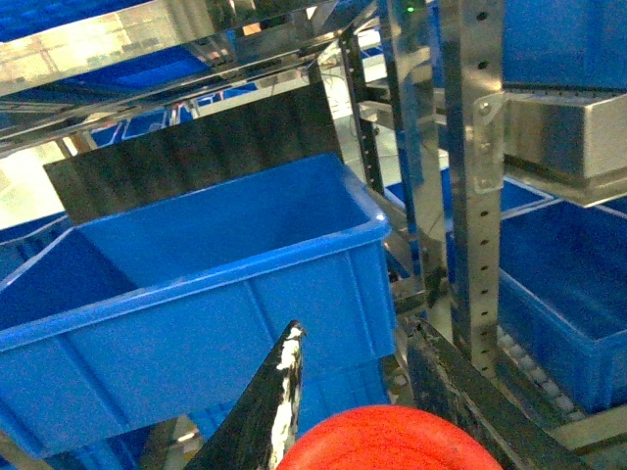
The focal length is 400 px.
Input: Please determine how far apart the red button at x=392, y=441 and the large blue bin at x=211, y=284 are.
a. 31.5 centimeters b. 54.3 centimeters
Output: a.
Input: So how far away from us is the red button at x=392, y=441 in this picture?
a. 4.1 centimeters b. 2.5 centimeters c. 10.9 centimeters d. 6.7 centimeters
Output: d.
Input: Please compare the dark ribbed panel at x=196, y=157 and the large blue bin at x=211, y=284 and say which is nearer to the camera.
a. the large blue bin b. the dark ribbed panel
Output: a.
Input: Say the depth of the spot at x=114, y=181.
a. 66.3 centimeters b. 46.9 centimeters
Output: a.
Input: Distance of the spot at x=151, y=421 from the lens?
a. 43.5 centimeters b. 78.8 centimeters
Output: a.
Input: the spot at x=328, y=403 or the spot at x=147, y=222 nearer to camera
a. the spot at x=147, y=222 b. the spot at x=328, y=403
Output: a.
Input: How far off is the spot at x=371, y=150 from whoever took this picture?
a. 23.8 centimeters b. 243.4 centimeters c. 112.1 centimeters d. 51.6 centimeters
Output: c.
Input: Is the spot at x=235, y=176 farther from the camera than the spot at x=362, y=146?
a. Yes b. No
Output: b.
